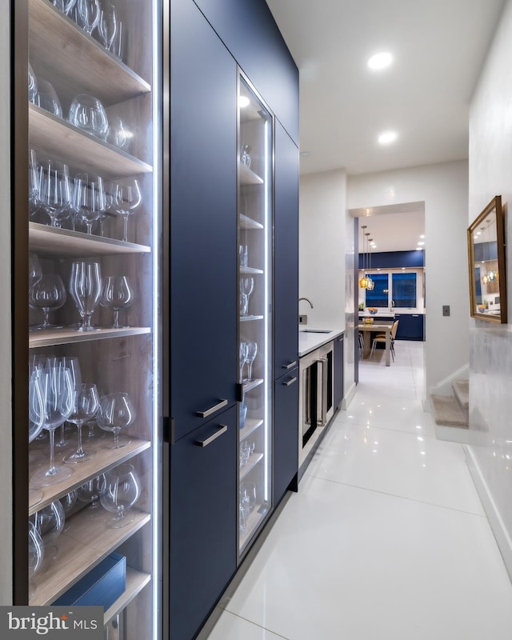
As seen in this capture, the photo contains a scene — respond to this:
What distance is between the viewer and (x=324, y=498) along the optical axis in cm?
231

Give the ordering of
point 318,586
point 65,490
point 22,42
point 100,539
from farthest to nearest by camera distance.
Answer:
point 318,586
point 100,539
point 65,490
point 22,42

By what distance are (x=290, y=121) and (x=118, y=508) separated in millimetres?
2229

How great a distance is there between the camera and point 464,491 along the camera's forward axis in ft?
7.89

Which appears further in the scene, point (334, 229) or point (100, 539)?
point (334, 229)

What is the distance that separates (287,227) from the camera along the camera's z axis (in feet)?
7.06

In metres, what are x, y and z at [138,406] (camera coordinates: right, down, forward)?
(-0.35, 0.26, 1.07)

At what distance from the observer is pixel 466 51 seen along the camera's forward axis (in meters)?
2.28

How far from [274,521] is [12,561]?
167cm

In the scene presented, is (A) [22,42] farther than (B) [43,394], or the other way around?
(B) [43,394]

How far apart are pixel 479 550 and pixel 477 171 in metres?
2.39

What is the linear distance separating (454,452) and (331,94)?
10.2 ft

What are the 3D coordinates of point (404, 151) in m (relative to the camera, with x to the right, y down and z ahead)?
(1.58, -1.79, 3.78)

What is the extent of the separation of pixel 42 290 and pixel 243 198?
3.66 feet

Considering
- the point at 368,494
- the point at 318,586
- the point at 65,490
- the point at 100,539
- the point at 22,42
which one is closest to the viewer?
the point at 22,42

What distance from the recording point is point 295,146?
230 centimetres

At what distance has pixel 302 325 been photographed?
4.40 m

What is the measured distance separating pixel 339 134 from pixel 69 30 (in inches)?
120

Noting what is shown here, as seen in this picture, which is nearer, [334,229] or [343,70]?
[343,70]

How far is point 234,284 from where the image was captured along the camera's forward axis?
148 centimetres

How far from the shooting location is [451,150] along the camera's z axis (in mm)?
3738

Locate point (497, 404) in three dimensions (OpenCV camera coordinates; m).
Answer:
(1.34, 0.47, 1.97)

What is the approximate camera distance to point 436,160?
13.1 feet
